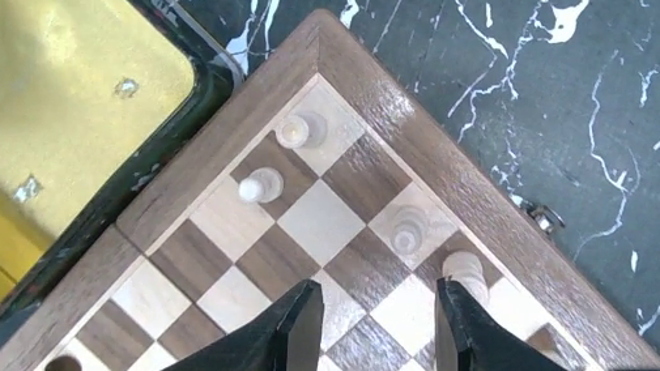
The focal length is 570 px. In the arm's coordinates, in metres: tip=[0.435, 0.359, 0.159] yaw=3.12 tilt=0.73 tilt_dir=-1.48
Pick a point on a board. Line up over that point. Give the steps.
Board: pixel (201, 255)
Going straight down, the gripper lands at: (407, 227)
Error right in the image ≈ -0.098 m
Error up in the image ≈ -0.015 m
Image right, in the arm's axes = (cos(yaw), sin(yaw)) = (cos(3.12), sin(3.12)) = (-1.000, 0.022)
Image up, in the arm's axes = (-sin(yaw), cos(yaw)) = (-0.022, -1.000)
Move = error right · image right + error up · image up = -0.098 · (-1.000, 0.022) + (-0.015) · (-0.022, -1.000) = (0.098, 0.013) m
New position = tip + move = (0.435, 0.359) + (0.098, 0.013) = (0.533, 0.372) m
Length of the move = √(0.098² + 0.013²) = 0.099 m
Lined up before the move (within 0.02 m)? 0.099 ≥ 0.02, so no
